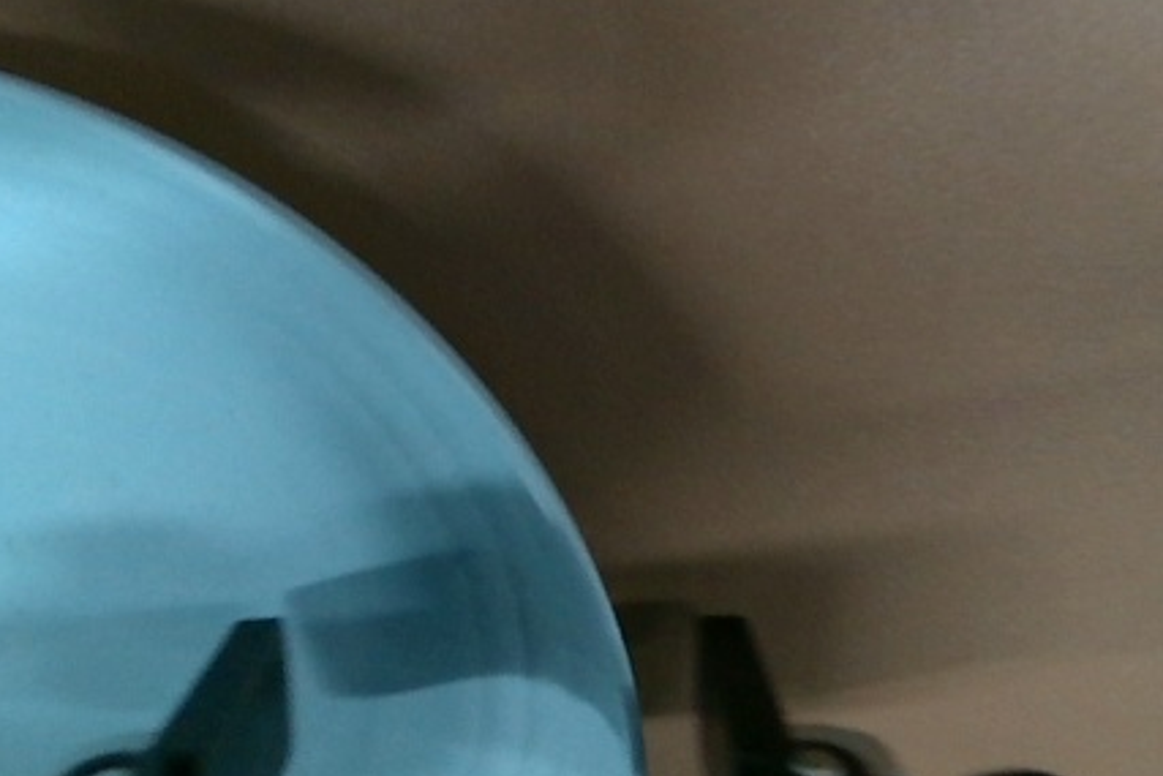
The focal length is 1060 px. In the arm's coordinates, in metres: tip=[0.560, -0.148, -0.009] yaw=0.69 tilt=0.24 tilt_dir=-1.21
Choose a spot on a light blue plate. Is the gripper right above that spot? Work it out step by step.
Light blue plate: at (44, 407)
Spot straight below the gripper: (493, 657)
Error right in the image ≈ -0.064 m
Error up in the image ≈ 0.042 m
Image right, in the arm's axes = (cos(yaw), sin(yaw)) = (cos(0.69), sin(0.69)) = (0.771, 0.637)
Image up, in the arm's axes = (-sin(yaw), cos(yaw)) = (-0.637, 0.771)
Move = error right · image right + error up · image up = -0.064 · (0.771, 0.637) + 0.042 · (-0.637, 0.771) = (-0.076, -0.008) m
Target = tip + move = (0.560, -0.148) + (-0.076, -0.008) = (0.484, -0.156) m
Length of the move = √((-0.076)² + (-0.008)²) = 0.076 m
Lined up (within 0.02 m)? 0.076 ≥ 0.02, so no
